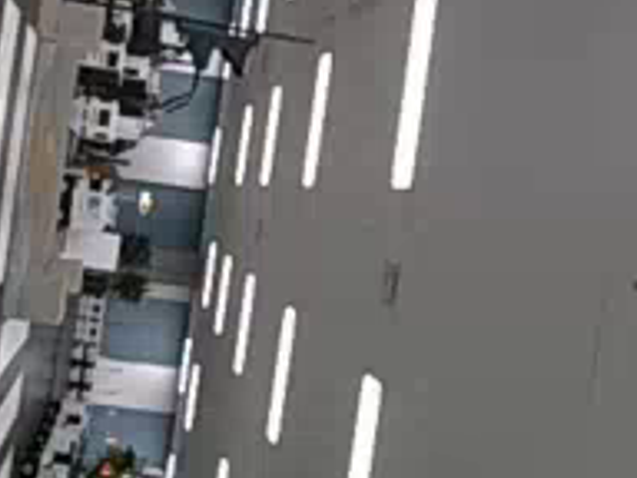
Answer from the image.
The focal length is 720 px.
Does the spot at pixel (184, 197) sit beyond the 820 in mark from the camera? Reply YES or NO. NO
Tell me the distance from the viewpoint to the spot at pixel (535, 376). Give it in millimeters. About 2980 mm
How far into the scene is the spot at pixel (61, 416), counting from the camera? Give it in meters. About 11.737 m
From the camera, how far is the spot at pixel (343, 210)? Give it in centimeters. About 573.8 cm
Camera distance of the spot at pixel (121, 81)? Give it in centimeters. About 924.6 cm
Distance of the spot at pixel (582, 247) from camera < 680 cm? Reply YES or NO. YES
